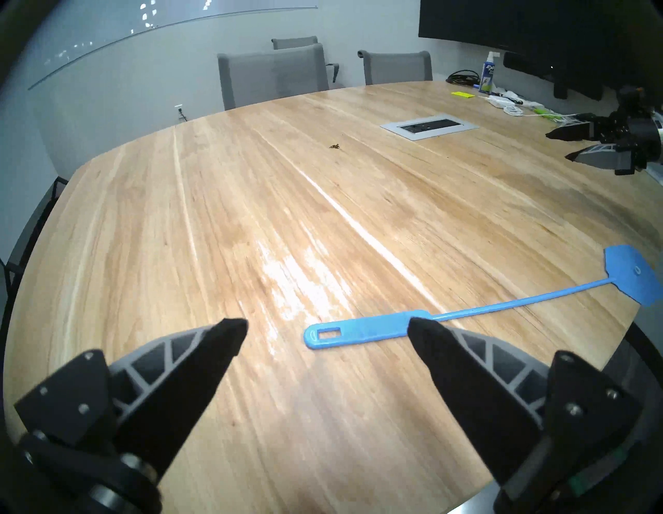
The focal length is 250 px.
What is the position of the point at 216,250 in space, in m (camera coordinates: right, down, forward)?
(-0.139, -0.006, 0.301)

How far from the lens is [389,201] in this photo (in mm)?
362

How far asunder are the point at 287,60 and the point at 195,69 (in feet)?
5.155

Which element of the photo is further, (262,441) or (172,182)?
(172,182)

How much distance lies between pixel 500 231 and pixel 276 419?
33.1 cm

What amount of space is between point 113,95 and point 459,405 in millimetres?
2805

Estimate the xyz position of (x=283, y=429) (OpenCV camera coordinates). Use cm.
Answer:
(-3.3, 12.3, 16.6)

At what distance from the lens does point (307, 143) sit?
1.746ft

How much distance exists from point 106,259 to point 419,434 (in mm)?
405

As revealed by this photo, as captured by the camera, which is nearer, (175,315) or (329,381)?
(329,381)

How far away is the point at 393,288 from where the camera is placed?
251mm

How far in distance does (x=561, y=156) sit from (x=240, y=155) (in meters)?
0.740

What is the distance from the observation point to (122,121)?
6.008ft

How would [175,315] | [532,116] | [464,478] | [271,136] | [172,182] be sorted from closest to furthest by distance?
[464,478], [175,315], [172,182], [271,136], [532,116]

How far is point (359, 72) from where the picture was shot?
2.447 m

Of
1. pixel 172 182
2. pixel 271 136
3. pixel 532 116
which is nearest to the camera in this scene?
pixel 172 182

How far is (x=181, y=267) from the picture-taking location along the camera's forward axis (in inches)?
11.09

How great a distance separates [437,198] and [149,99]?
2.588 meters

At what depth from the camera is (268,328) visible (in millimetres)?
224

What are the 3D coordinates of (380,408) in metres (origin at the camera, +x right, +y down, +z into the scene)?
(0.037, 0.111, 0.174)

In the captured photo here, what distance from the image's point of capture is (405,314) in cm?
22.4

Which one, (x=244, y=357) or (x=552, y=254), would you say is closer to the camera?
(x=244, y=357)

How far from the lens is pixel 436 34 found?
1.113m
